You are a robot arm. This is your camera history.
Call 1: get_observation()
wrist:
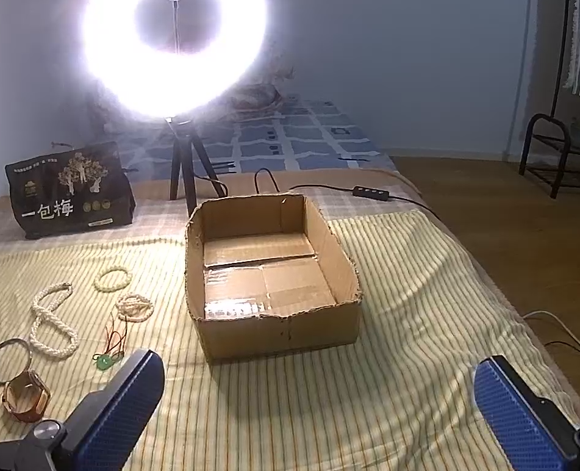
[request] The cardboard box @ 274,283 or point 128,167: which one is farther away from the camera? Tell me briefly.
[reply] Looks like point 128,167.
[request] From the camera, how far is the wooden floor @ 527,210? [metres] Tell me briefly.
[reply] Depth: 1.44m.
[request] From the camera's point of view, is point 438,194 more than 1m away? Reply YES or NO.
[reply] YES
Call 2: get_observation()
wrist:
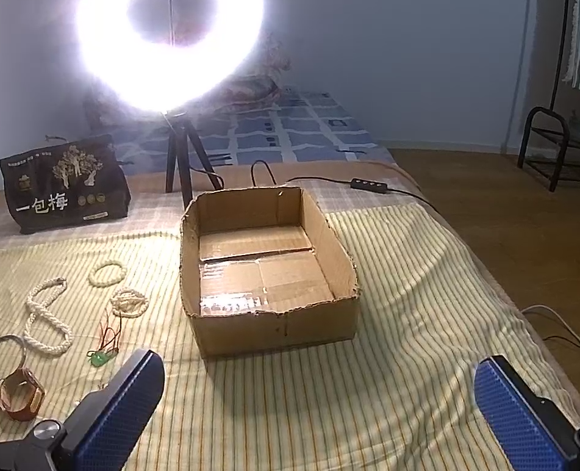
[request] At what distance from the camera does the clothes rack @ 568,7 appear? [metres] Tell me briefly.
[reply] Somewhere near 1.24m.
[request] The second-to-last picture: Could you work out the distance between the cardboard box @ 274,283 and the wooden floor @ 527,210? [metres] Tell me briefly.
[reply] Just about 1.47m.
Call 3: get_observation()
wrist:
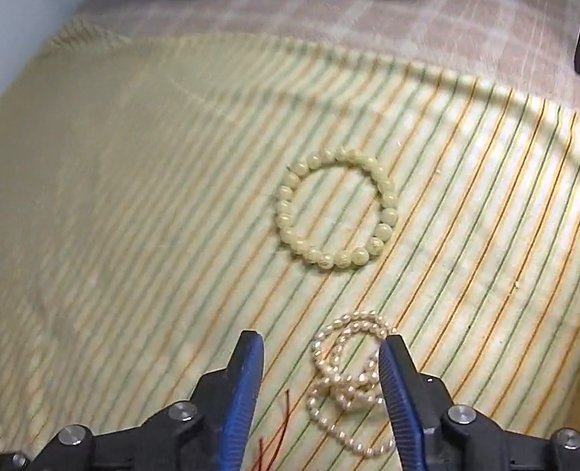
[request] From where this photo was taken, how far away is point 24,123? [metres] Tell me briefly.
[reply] About 0.30m.
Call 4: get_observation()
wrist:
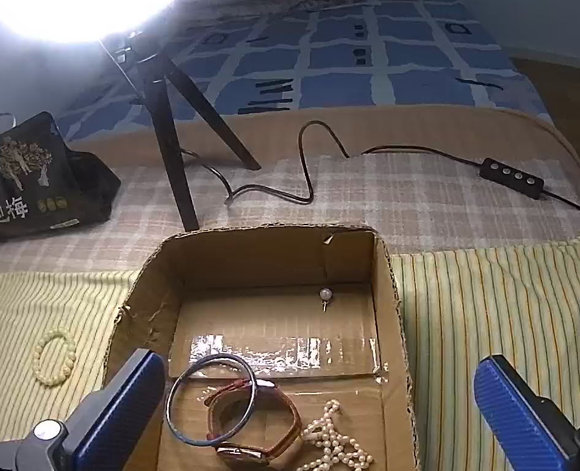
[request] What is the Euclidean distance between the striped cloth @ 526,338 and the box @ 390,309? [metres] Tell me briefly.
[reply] ~0.12m
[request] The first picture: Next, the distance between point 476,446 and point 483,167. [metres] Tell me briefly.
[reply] Somewhere around 1.98m.
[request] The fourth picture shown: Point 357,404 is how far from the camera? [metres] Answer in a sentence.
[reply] That's 0.23m.
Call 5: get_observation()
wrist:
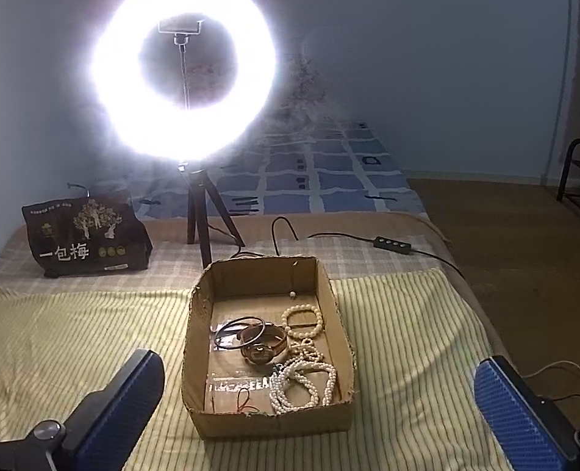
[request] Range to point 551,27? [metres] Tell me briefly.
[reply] About 1.42m from the camera.
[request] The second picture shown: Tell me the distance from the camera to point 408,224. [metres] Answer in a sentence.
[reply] Point 408,224 sits about 0.57m away.
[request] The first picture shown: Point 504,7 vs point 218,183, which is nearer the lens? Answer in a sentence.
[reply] Point 218,183 is the nearer one.
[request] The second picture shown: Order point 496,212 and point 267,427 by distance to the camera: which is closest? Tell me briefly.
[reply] Point 267,427, by the look of it.
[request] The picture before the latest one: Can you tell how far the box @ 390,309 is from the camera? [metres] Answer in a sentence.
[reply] I'd say 0.22m.
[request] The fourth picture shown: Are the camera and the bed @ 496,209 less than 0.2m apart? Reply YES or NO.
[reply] NO
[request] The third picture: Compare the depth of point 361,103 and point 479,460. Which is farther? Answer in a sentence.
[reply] I think point 361,103.
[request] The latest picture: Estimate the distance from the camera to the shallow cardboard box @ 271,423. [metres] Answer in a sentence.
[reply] Its depth is about 0.33m.
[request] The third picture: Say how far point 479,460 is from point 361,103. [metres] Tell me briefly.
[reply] 0.17m or so.
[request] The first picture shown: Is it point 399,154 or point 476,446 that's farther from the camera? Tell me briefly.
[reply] Point 399,154, by depth.
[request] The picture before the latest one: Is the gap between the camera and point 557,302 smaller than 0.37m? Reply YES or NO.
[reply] YES
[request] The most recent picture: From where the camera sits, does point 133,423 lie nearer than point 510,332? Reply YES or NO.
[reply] YES
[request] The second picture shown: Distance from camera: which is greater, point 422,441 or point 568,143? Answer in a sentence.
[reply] Point 568,143 sits farther back.
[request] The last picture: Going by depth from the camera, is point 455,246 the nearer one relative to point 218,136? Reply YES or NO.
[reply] NO
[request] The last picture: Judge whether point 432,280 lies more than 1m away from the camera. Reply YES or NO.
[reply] NO
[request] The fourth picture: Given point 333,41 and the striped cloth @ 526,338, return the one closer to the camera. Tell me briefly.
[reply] Looks like the striped cloth @ 526,338.
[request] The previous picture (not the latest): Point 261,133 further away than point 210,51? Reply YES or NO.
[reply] NO
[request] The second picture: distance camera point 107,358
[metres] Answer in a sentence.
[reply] I'd say 0.35m.
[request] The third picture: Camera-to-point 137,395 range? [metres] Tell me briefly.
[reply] 0.18m.
